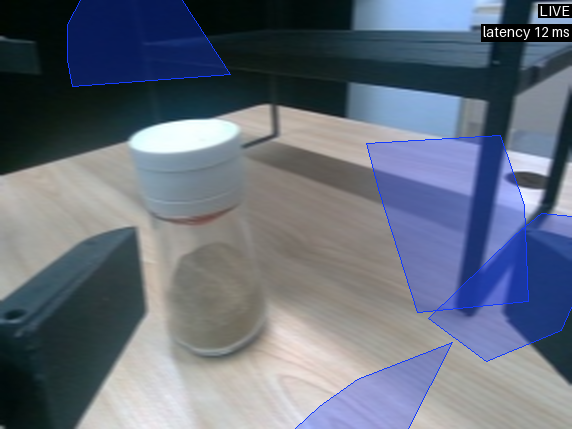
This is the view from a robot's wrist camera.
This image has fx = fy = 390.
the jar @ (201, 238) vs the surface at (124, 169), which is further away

Probably the surface at (124, 169).

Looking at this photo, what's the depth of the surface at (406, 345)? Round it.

Approximately 0.24 m.

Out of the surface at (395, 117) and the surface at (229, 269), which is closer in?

The surface at (229, 269) is the nearer one.

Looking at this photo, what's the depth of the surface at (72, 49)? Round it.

1.23 m or so.

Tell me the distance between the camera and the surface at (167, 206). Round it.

Its depth is about 0.19 m.

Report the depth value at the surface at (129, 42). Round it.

Around 1.33 m.

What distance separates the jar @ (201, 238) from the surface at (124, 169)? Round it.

About 0.42 m apart.

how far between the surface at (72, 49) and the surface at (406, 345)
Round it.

Around 1.38 m, point to point.

